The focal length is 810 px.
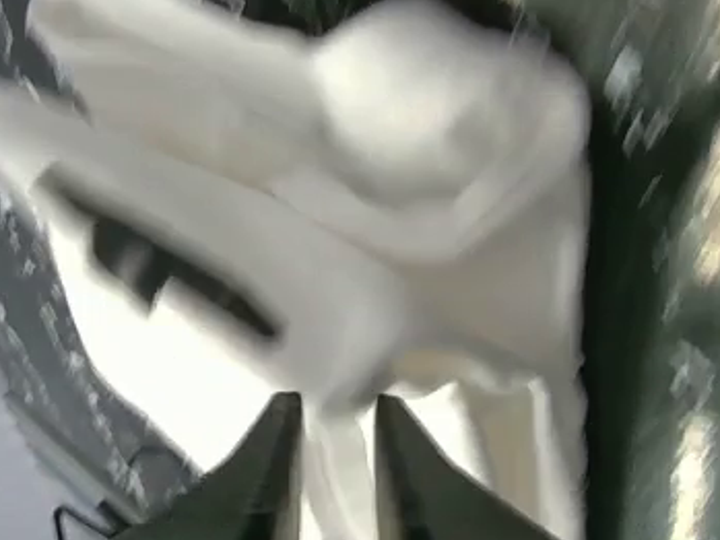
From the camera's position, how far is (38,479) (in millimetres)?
910

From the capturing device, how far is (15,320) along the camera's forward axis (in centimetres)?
65.0

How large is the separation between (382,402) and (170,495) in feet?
1.603

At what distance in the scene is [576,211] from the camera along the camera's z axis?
0.190 metres

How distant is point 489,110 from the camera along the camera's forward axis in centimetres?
18.6

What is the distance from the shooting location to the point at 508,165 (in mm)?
190

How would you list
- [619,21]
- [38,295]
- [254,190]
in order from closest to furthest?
[619,21] < [254,190] < [38,295]

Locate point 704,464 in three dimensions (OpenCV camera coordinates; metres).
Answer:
(0.086, 0.049, 0.202)

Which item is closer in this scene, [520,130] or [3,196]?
[520,130]

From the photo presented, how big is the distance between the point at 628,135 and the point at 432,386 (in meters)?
0.071

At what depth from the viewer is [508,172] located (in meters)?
0.190

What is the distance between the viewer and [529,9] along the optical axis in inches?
6.90

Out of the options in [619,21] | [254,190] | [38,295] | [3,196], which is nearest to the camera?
[619,21]

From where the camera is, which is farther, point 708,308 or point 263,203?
point 263,203

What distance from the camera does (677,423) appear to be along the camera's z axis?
0.661 feet

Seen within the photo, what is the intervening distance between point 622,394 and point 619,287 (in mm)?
33

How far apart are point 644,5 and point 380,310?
3.34 inches

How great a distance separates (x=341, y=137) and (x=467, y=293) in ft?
0.184

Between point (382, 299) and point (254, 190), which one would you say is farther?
point (254, 190)

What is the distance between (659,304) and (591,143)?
4.1cm

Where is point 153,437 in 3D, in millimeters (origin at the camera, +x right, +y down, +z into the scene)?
(-138, 112, 533)

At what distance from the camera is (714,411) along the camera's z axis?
7.52 inches

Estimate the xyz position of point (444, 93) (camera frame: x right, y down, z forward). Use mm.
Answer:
(20, -41, 191)
